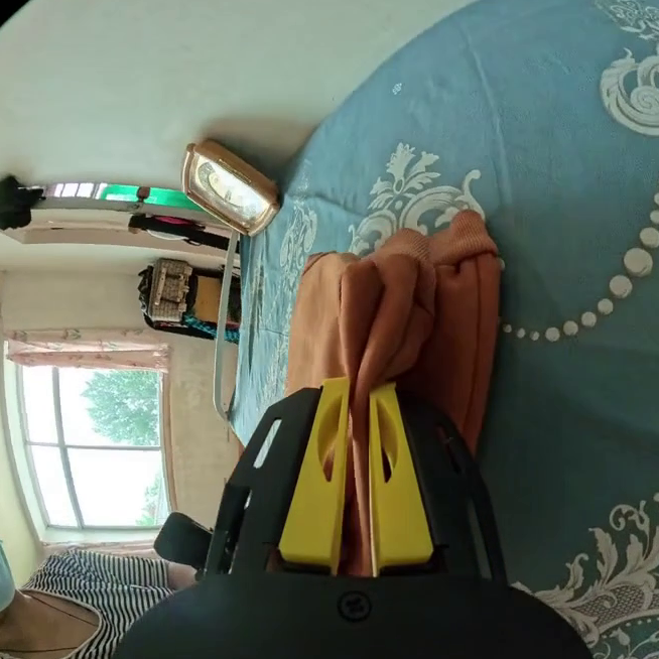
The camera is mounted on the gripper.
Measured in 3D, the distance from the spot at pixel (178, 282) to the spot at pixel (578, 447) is 252.4 centimetres.
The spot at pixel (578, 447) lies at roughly 12.2 centimetres from the camera.
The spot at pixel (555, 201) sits 16.2 centimetres from the camera.
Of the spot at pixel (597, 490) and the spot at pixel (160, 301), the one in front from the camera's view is the spot at pixel (597, 490).
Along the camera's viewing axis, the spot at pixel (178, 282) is 217.2 centimetres out.
